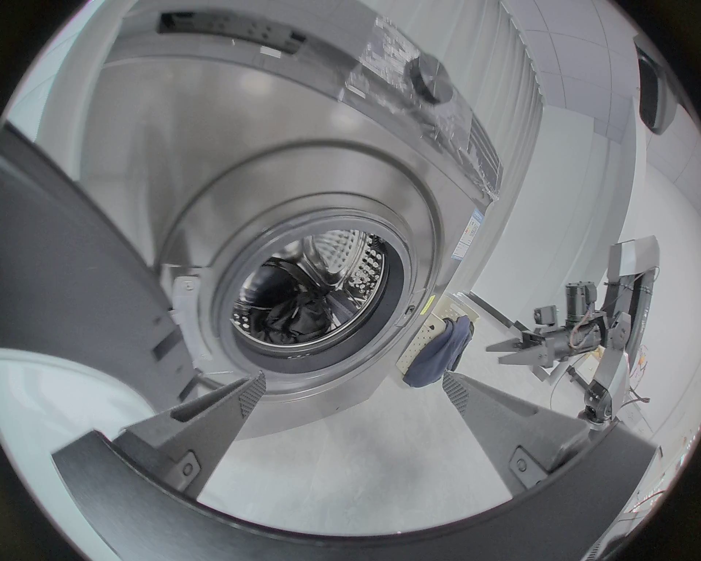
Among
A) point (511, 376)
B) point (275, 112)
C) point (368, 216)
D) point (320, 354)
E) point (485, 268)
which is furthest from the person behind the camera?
point (485, 268)

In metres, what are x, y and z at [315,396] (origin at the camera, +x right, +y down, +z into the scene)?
(-0.085, 0.283, 0.411)

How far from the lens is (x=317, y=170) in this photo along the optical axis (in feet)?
0.540

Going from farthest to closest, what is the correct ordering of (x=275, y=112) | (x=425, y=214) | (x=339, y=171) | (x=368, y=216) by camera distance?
(x=425, y=214)
(x=368, y=216)
(x=339, y=171)
(x=275, y=112)

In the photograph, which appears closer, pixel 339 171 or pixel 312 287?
pixel 339 171

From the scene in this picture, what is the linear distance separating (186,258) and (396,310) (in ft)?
1.145

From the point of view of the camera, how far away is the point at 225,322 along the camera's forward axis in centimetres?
19.9

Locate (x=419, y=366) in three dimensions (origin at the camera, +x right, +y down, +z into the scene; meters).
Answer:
(0.282, 0.355, 0.703)

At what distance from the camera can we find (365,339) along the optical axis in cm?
40.4

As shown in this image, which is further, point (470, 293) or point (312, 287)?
point (470, 293)

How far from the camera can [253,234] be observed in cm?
16.8

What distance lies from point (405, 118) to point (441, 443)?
94.8 cm

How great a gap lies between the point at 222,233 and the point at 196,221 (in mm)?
26

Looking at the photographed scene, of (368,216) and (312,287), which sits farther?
(312,287)

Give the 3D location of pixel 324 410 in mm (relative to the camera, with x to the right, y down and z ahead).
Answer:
(-77, 393, 497)

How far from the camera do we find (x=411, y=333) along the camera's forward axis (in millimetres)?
473

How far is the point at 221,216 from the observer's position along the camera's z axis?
0.472 feet

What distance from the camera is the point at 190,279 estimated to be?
156mm

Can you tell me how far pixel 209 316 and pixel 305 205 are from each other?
166mm

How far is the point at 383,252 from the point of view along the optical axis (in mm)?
331

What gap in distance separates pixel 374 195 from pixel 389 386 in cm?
80.0

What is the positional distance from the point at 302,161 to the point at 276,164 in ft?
0.079

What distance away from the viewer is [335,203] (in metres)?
0.193
